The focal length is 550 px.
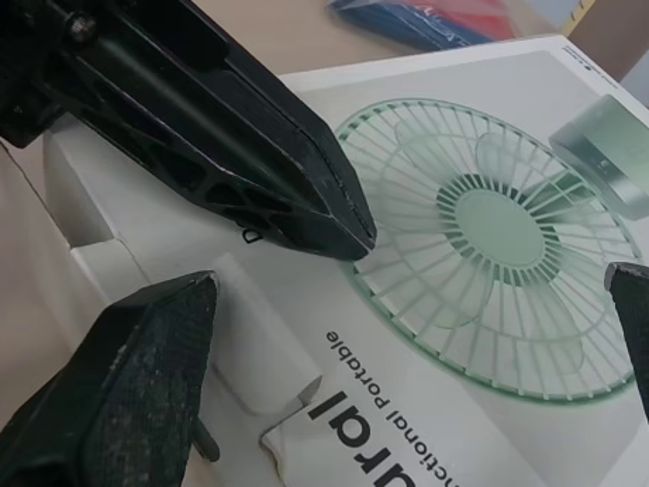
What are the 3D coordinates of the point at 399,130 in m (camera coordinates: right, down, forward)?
(0.024, -0.037, 0.178)

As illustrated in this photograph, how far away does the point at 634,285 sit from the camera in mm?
91

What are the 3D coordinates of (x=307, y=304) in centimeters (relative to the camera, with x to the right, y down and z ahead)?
(-0.4, 1.4, 12.7)

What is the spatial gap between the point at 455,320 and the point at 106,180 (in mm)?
89

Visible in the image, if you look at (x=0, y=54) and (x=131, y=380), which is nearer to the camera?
(x=131, y=380)

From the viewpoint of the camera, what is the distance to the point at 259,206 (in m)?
0.124

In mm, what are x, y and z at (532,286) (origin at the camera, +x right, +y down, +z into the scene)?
(59, 12, 154)

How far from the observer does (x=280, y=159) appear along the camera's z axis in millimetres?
120

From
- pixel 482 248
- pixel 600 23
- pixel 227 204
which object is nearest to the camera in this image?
pixel 227 204

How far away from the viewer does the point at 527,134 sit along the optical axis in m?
0.203

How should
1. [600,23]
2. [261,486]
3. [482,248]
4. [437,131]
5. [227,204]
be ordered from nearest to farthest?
[261,486], [227,204], [482,248], [437,131], [600,23]

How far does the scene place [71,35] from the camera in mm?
106

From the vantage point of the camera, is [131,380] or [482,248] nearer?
[131,380]

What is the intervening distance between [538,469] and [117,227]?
0.348 ft

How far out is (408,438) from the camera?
11.4cm

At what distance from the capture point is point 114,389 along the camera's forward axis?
66mm

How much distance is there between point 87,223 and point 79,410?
3.06 inches

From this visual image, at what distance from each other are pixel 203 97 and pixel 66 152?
0.129 ft

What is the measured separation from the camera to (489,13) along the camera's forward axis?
0.438 m

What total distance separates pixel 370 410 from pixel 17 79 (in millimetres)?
96

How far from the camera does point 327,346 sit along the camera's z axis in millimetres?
122

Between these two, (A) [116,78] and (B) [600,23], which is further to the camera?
(B) [600,23]

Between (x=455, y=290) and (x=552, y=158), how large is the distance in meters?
0.086
